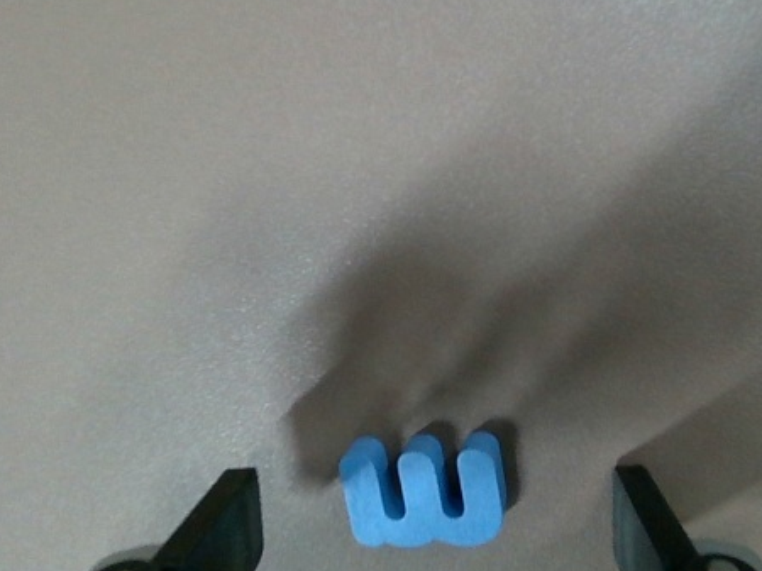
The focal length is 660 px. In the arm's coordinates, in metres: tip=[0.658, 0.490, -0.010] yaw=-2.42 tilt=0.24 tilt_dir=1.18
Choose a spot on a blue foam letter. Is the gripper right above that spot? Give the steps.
Blue foam letter: at (425, 492)
Where the gripper would land: (436, 480)
Offset right in the image ~ 0.002 m
Offset up in the image ~ 0.009 m
Image right, in the arm's axes = (cos(yaw), sin(yaw)) = (cos(-2.42), sin(-2.42)) = (-0.751, -0.661)
Image up, in the arm's axes = (-sin(yaw), cos(yaw)) = (0.661, -0.751)
Move = offset right * image right + offset up * image up = 0.002 * (-0.751, -0.661) + 0.009 * (0.661, -0.751) = (0.004, -0.008) m
Target = tip + move = (0.658, 0.490) + (0.004, -0.008) = (0.662, 0.482) m
Distance to move = sqrt(0.004**2 + (-0.008)**2) = 0.009 m
Lined up (within 0.02 m)? 0.009 < 0.02, so yes
